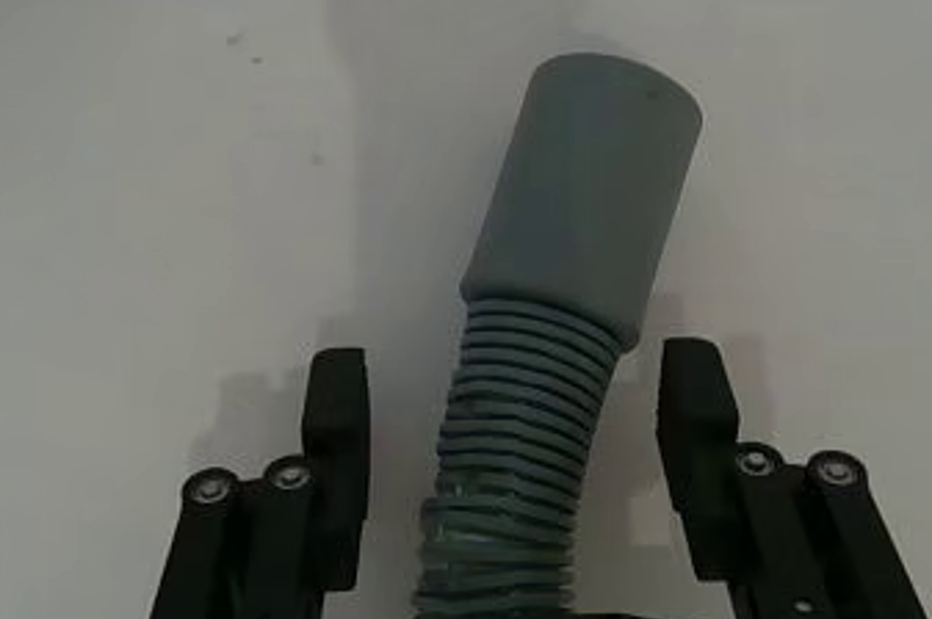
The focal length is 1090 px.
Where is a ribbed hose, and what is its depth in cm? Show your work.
Location: (535, 366)
Edge pixels: (438, 452), (578, 481)
Apparent span = sqrt((578 - 438)**2 + (481 - 452)**2) = 143 px
Physical span ~ 2.1 cm
Distance = focal length * physical span / apparent span = 1090 * 2.1 / 143 = 16.0 cm
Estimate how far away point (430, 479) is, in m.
0.17
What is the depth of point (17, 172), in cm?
17.3
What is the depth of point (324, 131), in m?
0.18
